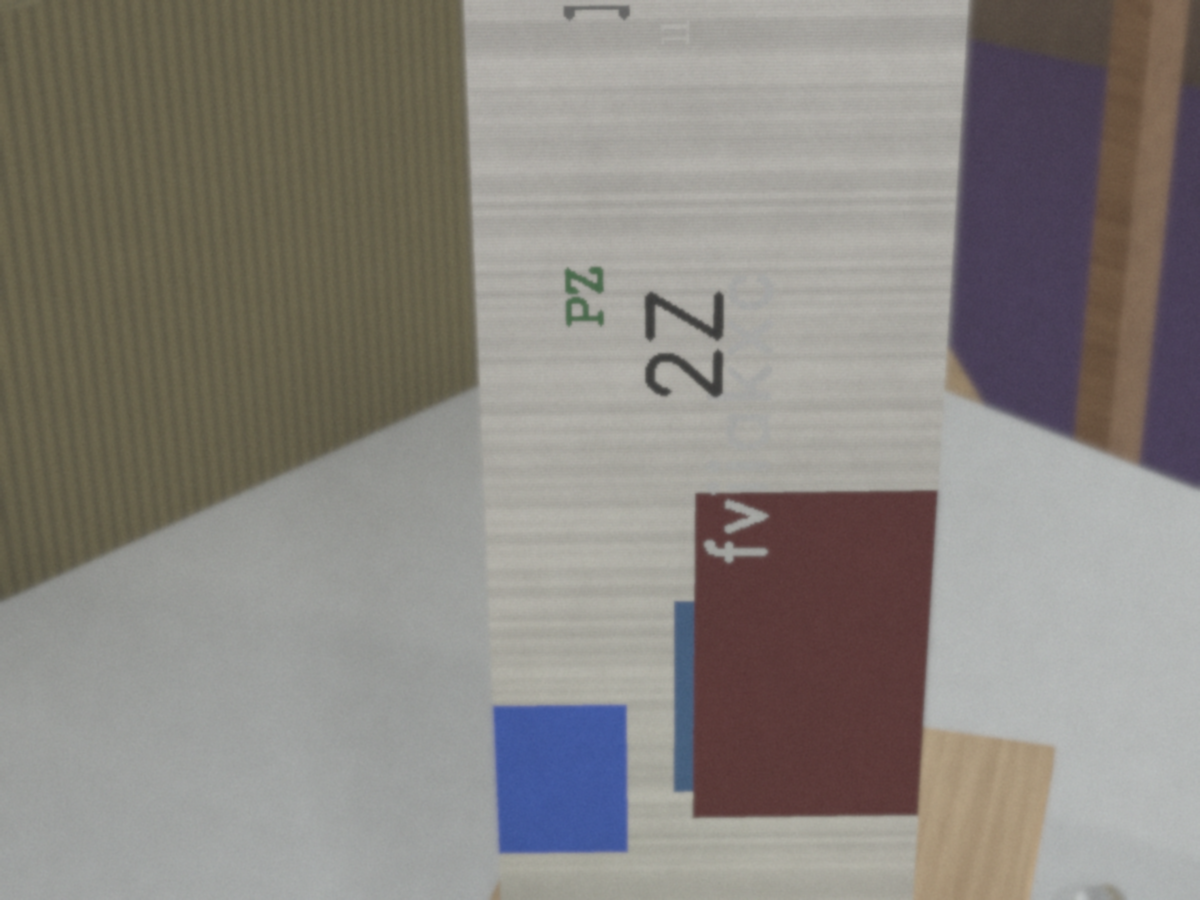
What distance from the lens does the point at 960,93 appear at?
359mm

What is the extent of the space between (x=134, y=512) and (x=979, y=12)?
12.165 feet

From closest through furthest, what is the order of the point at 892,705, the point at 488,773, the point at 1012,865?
the point at 892,705
the point at 1012,865
the point at 488,773

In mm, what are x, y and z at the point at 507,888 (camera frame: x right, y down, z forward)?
(-17, 78, 431)

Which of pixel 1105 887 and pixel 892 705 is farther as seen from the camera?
pixel 1105 887

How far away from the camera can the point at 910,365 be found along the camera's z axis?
0.381 metres

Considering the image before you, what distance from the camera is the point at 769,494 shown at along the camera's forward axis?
392 millimetres

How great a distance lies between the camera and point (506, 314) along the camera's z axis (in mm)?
377

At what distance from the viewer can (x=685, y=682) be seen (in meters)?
0.410

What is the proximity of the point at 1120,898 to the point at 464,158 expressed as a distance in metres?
0.560

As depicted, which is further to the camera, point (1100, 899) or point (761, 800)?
point (1100, 899)

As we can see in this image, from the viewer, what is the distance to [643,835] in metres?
0.425

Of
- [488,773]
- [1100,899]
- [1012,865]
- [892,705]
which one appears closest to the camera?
[892,705]

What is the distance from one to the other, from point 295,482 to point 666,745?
85.8cm

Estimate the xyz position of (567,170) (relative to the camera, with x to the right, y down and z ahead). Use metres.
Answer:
(-0.005, -0.042, 0.365)

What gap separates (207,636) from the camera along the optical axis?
1128 mm

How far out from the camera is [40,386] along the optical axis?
1131mm

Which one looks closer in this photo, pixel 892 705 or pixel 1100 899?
pixel 892 705

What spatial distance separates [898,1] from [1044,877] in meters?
0.670

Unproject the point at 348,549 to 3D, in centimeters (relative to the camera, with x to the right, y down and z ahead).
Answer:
(-12.5, 4.9, 119.6)

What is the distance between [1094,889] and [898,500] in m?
0.565

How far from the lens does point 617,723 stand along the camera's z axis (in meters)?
0.414

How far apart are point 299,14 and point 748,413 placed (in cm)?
82.7
